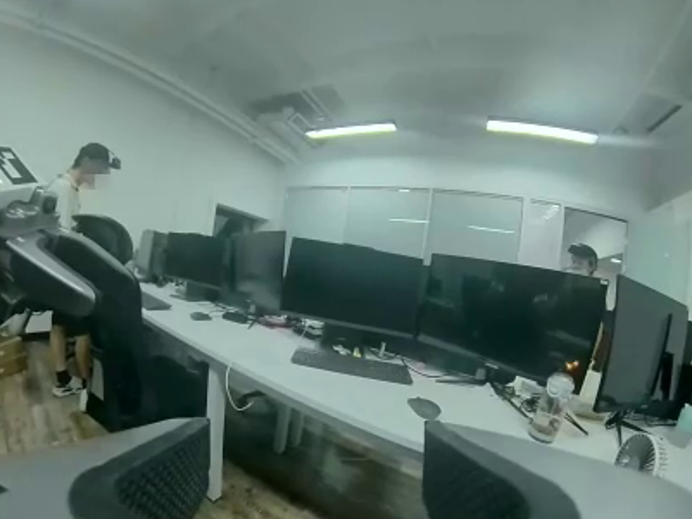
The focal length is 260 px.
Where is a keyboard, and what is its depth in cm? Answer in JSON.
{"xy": [352, 361], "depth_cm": 92.6}
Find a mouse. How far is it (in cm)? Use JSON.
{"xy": [427, 409], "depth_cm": 63.1}
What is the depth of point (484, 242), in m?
2.889
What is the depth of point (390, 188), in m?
3.466
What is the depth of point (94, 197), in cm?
213.2
